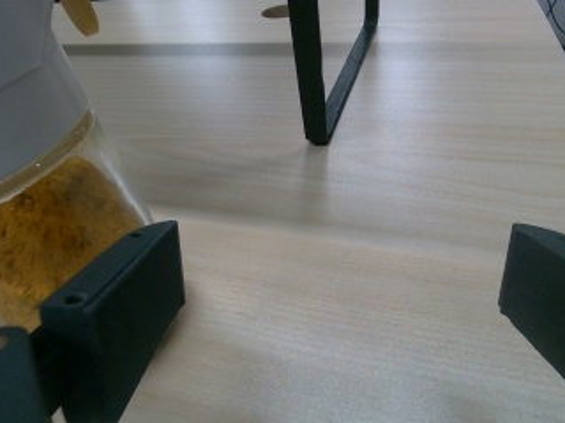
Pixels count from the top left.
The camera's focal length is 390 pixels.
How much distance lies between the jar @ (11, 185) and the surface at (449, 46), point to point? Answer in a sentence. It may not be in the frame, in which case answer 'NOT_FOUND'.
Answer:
The straight-line distance between the jar @ (11, 185) and the surface at (449, 46) is 0.236 meters.
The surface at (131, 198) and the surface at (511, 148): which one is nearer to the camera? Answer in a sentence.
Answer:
Of the two, the surface at (131, 198) and the surface at (511, 148), the one nearest the camera is the surface at (131, 198).
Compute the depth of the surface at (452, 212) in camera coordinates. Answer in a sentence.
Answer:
The camera is separated from the surface at (452, 212) by 0.129 meters.
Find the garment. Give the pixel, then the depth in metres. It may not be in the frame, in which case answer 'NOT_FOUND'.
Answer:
NOT_FOUND
